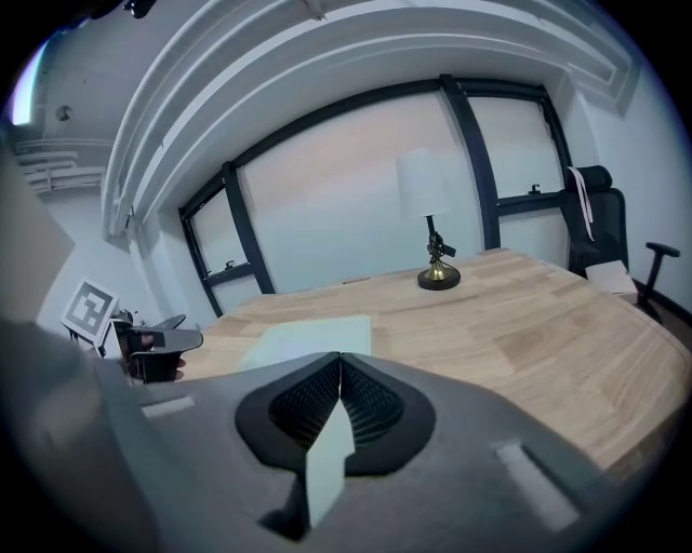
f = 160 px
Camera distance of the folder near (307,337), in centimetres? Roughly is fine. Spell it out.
twenty-nine centimetres
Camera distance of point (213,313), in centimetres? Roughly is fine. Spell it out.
one hundred fifty-four centimetres
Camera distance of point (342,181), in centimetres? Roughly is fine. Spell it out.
ninety-one centimetres
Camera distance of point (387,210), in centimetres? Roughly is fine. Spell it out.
ninety centimetres
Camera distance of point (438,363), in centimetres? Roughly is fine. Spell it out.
twenty-one centimetres
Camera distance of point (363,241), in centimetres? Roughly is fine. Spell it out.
one hundred centimetres
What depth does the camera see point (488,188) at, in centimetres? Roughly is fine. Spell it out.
sixty-nine centimetres
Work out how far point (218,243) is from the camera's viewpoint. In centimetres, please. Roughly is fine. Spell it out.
one hundred thirty-one centimetres
